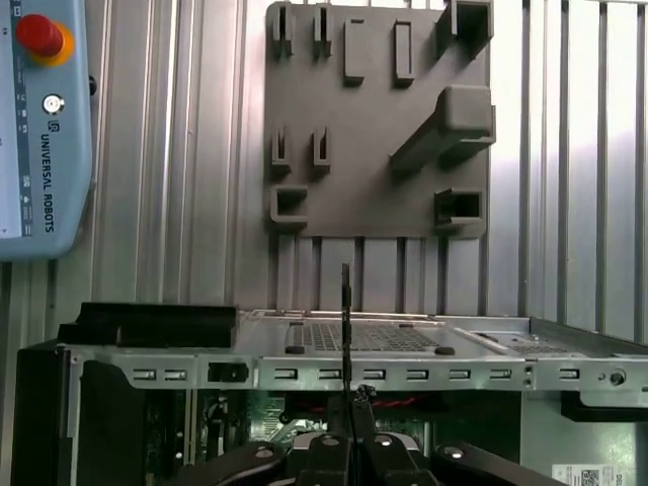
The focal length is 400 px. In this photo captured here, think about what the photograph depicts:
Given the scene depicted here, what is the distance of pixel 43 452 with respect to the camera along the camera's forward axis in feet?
0.625

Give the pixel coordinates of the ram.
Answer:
(346, 315)

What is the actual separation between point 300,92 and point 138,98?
0.148 metres

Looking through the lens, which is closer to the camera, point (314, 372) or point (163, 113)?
point (314, 372)

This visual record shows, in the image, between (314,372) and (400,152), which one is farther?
(400,152)

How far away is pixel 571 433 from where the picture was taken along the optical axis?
0.221 m

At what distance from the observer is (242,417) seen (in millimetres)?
324

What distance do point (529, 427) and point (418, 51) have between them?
1.069 ft

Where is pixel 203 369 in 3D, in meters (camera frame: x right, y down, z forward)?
(-0.058, 0.059, 0.196)

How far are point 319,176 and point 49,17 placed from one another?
0.831ft

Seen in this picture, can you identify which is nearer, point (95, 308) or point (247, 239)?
point (95, 308)

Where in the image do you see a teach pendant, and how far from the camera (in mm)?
(41,133), 319 mm

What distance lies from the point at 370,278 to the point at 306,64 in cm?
20.7

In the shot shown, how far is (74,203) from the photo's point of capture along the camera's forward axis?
32.0 centimetres

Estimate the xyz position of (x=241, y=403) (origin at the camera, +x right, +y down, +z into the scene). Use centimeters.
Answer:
(-6.5, 12.5, 32.3)

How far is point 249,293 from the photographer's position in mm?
366

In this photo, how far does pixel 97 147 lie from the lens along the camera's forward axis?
36.2 cm

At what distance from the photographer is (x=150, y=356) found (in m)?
0.193

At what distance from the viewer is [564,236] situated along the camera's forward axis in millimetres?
384
